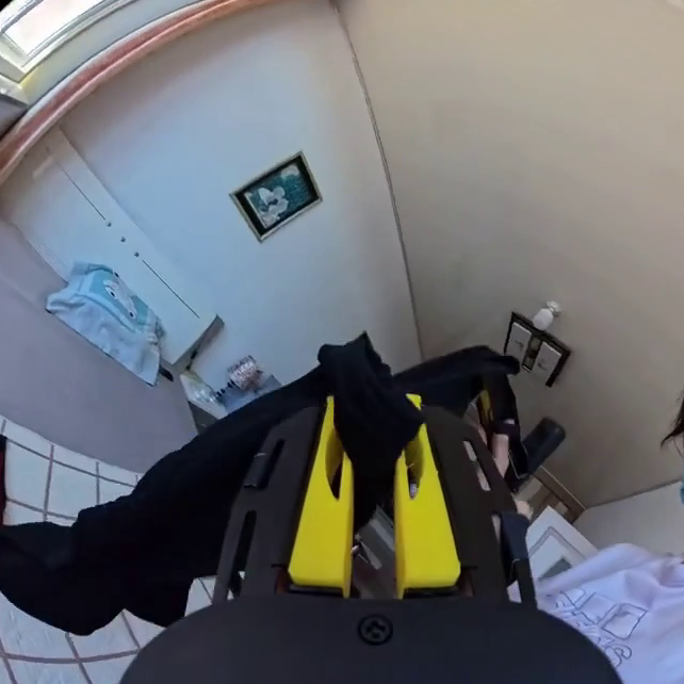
please estimate depth for pixel (602, 346)
Give it in centimeters. Use a full sentence. Answer: Pixel (602, 346) has a depth from the camera of 189 cm.
how far is pixel (129, 340) from pixel (324, 147) in real life
Give it in centimeters. Use a full sentence. Answer: The actual distance between pixel (324, 147) and pixel (129, 340) is close to 218 cm.
At which pixel can you see a light blue garment, and how far away, in centimeters? Answer: (108, 315), 153 cm
